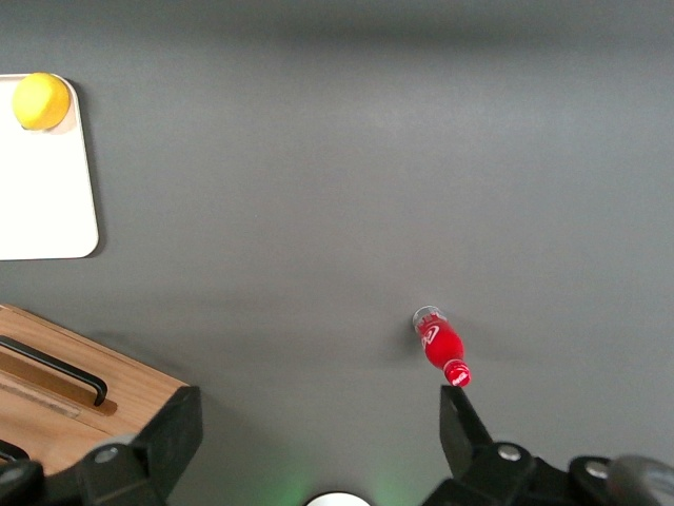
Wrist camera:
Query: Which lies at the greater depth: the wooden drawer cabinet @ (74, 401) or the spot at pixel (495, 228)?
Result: spot at pixel (495, 228)
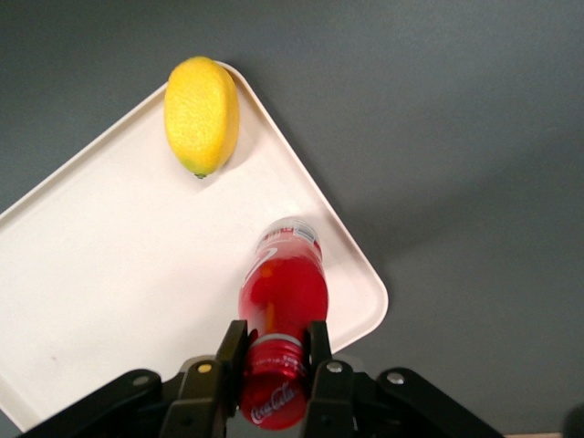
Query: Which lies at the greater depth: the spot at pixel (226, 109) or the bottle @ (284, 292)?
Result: spot at pixel (226, 109)
